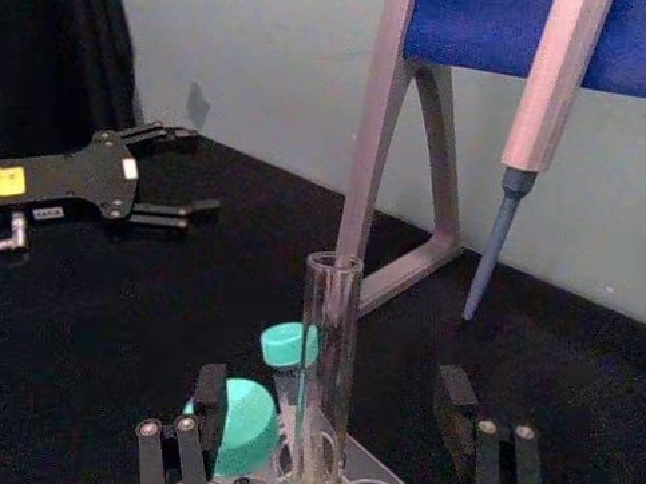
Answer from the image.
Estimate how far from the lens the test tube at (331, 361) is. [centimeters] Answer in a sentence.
The estimated depth of the test tube at (331, 361) from the camera is 14.4 cm.
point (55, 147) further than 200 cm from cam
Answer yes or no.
No
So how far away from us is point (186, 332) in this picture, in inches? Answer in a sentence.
The estimated depth of point (186, 332) from the camera is 16.4 in.
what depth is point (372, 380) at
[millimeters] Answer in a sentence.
The z-distance from the camera to point (372, 380) is 377 mm.
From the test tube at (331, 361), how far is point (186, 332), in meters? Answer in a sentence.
In the real scene, the test tube at (331, 361) and point (186, 332) are separated by 0.297 m, point to point.
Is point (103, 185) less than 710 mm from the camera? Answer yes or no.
Yes
